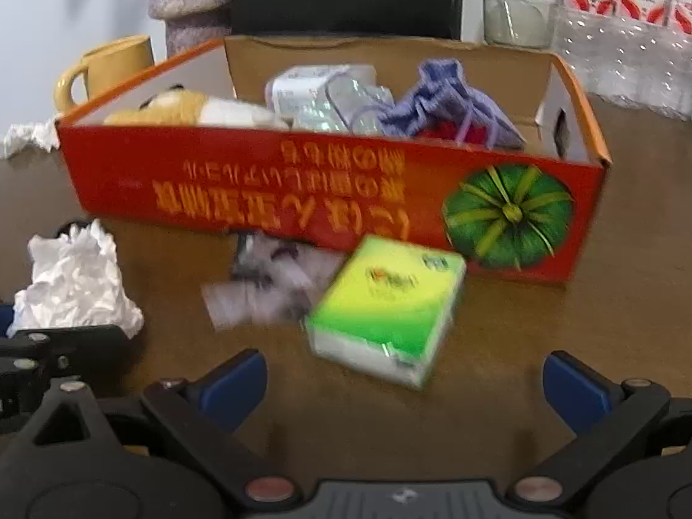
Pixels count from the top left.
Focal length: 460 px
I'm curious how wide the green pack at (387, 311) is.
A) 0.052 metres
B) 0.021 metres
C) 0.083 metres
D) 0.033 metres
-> A
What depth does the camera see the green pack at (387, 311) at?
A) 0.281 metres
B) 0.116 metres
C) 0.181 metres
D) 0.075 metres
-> C
